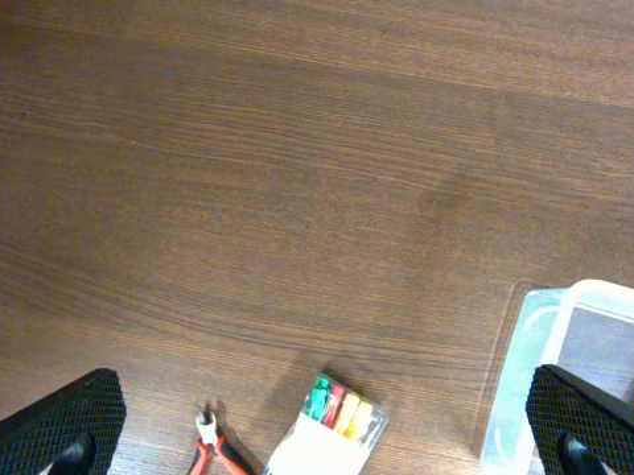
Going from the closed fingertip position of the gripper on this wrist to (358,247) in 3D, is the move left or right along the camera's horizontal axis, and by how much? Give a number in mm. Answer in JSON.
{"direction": "right", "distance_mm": 37}

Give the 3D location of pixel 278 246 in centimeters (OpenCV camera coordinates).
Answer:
(-3.6, 0.8, 39.9)

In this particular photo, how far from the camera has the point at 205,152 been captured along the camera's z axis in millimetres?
413

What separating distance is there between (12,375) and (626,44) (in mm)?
656

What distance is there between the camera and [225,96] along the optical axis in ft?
1.37

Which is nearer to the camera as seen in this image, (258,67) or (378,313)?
(378,313)

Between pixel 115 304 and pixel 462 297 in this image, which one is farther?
pixel 115 304

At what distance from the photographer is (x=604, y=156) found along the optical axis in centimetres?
38.3

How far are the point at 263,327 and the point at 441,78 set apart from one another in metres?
0.29

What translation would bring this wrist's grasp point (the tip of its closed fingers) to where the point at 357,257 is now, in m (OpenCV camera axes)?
(0.035, -0.015, 0.297)

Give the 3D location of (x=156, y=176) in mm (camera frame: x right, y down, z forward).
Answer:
(-153, -59, 414)

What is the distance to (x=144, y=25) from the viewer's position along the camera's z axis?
1.411 feet

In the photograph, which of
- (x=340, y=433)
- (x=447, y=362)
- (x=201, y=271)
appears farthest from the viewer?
(x=201, y=271)

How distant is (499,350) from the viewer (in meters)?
0.37

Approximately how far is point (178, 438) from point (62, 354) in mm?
136

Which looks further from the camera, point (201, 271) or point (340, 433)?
point (201, 271)

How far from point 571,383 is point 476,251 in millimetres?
319

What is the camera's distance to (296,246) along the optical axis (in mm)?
397

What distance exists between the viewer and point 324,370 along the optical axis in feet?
1.26

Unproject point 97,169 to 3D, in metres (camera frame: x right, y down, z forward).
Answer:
(-0.213, -0.066, 0.420)

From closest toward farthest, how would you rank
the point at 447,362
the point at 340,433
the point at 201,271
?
the point at 340,433 → the point at 447,362 → the point at 201,271

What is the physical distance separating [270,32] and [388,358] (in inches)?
12.98

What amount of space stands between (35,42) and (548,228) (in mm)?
533

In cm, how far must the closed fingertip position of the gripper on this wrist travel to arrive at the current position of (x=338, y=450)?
29.1

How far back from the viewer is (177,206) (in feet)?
1.34

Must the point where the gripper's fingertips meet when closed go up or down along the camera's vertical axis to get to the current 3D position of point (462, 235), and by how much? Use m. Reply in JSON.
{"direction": "up", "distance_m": 0.036}

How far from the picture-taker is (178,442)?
1.277ft
